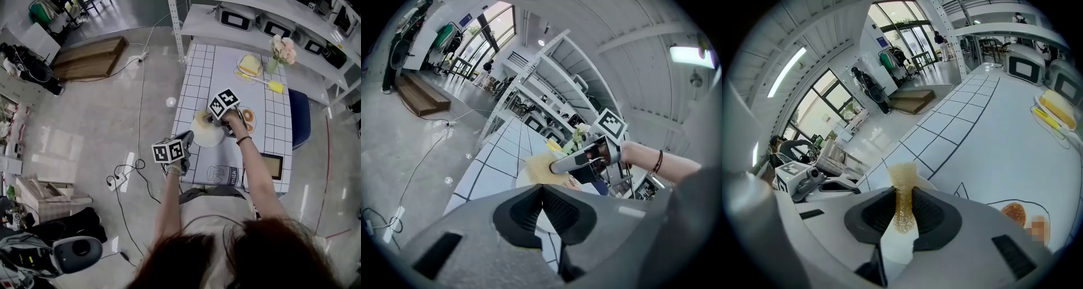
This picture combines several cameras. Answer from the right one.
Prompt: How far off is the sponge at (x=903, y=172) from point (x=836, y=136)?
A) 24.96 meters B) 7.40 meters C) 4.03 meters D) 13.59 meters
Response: C)

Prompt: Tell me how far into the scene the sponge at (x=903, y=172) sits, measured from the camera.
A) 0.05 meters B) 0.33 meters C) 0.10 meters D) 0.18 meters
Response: C)

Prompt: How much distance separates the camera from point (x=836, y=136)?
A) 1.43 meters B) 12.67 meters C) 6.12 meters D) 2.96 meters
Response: D)

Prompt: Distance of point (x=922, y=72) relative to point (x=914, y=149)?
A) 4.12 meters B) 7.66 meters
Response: A)

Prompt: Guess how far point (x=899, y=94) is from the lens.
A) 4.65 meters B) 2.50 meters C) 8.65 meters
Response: B)

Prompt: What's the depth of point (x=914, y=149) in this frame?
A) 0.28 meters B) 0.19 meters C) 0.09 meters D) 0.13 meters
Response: B)

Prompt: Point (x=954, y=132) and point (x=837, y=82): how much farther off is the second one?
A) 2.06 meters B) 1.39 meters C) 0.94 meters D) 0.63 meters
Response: A)

